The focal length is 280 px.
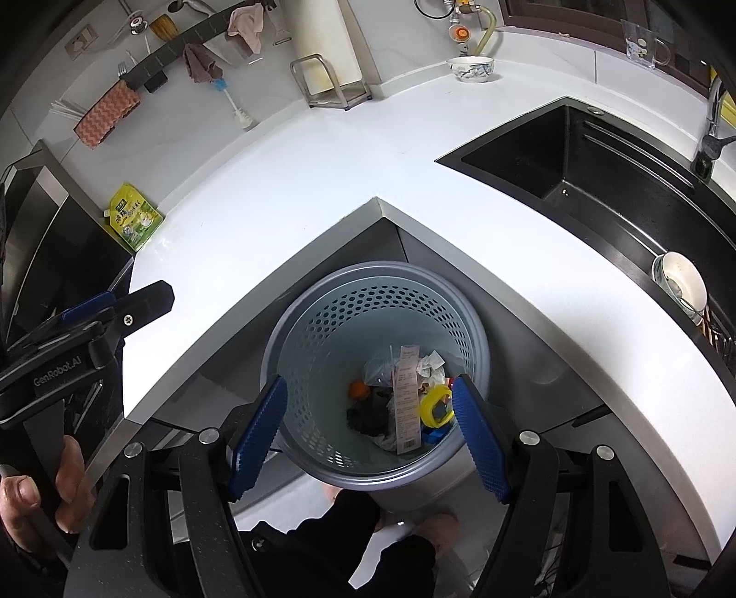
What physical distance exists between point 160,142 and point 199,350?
62.4 cm

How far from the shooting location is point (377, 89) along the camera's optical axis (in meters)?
0.507

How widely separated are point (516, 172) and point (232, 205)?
0.503 metres

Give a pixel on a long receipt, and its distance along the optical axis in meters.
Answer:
(407,404), 0.442 meters

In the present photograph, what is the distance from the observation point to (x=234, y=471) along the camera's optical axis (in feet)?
0.217

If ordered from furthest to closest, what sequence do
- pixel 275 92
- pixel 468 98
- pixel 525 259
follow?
1. pixel 275 92
2. pixel 468 98
3. pixel 525 259

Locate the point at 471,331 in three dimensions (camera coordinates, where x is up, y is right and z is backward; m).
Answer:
(-0.019, 0.102, -0.272)

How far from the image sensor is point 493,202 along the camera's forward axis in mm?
259

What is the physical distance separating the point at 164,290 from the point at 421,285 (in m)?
0.274

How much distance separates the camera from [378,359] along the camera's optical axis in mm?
505

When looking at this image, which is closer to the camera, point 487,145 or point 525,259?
point 525,259

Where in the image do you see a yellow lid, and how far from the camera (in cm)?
(435, 398), 42.9 cm

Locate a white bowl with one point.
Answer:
(681, 279)

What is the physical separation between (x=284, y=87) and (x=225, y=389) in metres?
0.779

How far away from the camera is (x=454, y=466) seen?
1.428 feet

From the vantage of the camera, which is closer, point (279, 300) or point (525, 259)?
point (525, 259)

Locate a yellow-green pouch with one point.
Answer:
(135, 220)

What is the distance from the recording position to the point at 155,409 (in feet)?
1.028

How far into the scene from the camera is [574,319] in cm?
17.7

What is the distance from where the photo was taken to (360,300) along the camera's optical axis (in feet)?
1.309

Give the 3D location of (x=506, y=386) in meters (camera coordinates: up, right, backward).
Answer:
(-0.108, 0.203, -0.374)

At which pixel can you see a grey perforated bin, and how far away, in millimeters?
(377, 269), 350 millimeters
